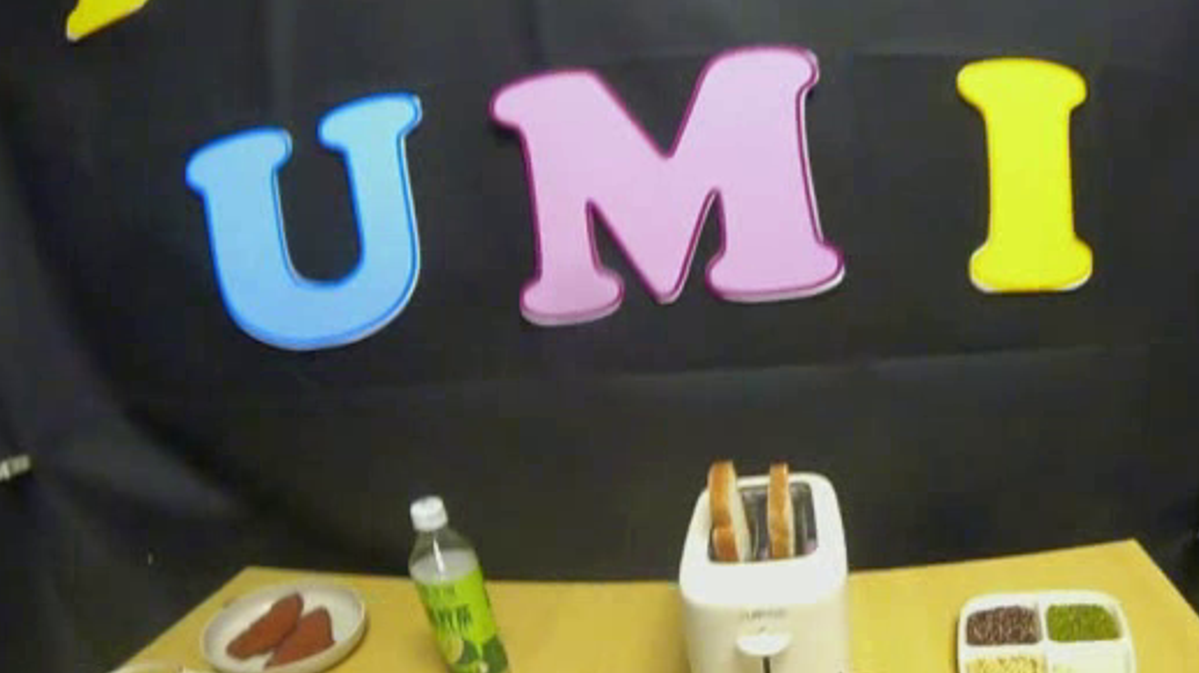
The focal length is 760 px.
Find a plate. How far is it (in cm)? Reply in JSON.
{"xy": [325, 597], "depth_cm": 78.1}
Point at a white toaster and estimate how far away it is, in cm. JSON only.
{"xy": [771, 602], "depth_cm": 49.5}
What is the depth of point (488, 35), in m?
0.73
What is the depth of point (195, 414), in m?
0.88
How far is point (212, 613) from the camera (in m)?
0.77
